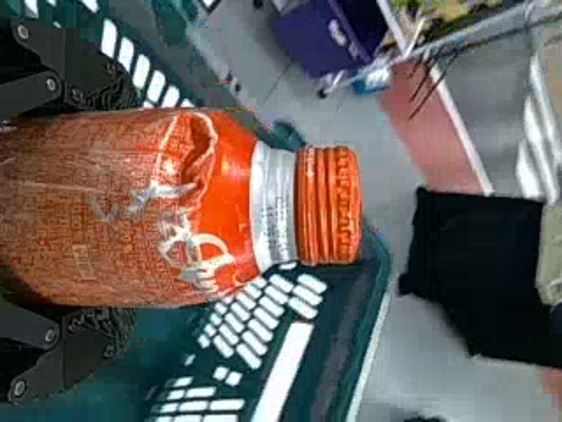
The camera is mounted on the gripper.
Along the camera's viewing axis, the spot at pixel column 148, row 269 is 13 centimetres out.
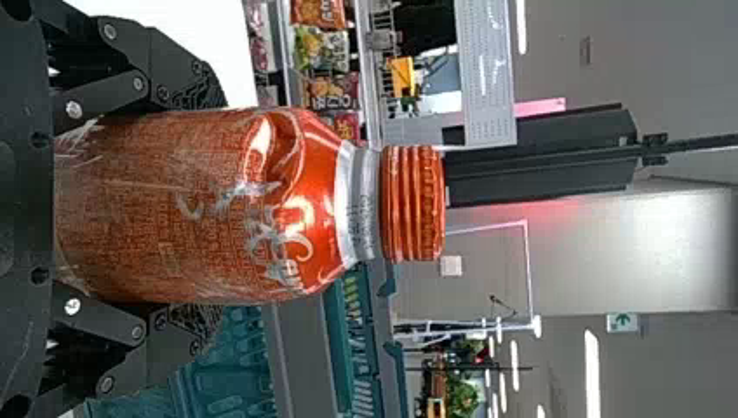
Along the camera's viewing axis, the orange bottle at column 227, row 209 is 11 centimetres out.
